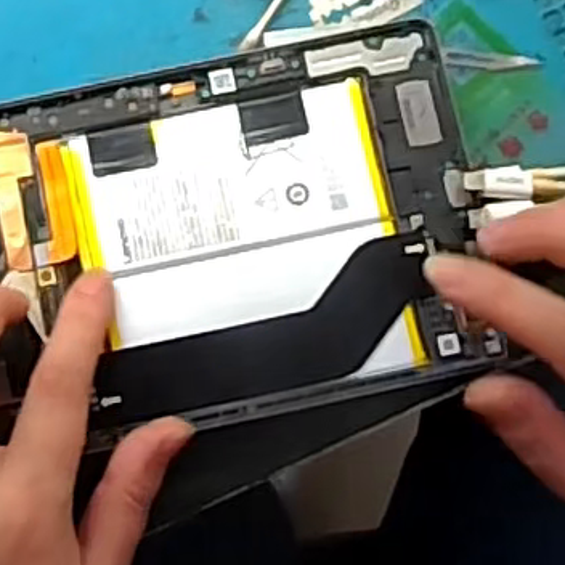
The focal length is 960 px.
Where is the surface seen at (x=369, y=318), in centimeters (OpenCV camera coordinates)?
(3.0, 1.3, 33.7)

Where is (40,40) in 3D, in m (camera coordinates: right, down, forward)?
(-0.090, -0.090, 0.353)

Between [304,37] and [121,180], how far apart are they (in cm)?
8.6

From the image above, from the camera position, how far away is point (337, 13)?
14.27 inches

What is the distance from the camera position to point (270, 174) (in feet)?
1.124

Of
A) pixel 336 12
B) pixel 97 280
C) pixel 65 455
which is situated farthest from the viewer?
pixel 336 12

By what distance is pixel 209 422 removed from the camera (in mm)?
327

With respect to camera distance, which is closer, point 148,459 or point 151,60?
point 148,459

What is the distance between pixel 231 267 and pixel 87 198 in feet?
0.187

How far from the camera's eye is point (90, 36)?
0.355 m

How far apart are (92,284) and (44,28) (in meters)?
0.102

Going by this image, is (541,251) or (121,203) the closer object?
(541,251)

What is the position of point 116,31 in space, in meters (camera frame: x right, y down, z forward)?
(-0.062, -0.093, 0.356)

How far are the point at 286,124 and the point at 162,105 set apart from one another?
0.045 m

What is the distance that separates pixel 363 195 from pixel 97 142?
0.097 metres

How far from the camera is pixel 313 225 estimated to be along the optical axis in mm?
342

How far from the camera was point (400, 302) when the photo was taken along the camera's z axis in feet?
1.110

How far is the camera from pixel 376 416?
33.9 centimetres

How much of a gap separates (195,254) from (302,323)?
45mm

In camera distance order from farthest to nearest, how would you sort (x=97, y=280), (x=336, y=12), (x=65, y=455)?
(x=336, y=12) > (x=97, y=280) > (x=65, y=455)

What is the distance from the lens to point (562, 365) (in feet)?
0.985

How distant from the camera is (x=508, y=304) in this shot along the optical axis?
0.302 meters

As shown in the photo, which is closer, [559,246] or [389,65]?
[559,246]
